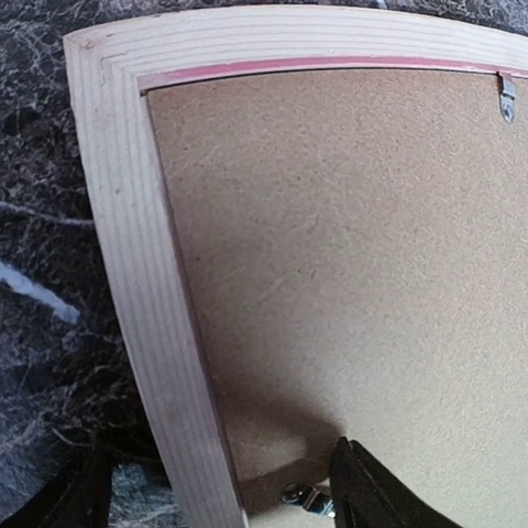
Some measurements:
Query: I'm trying to aim at the small metal clip seen at (506, 85) — tell me the sideways and up/down shift. (Unit: cm) A rough figure will do.
Result: right: 10 / up: 11
Query: How far to go forward till I'm level with the small metal clip seen at (506, 85)? (Unit: cm) A rough figure will do.
Result: 5
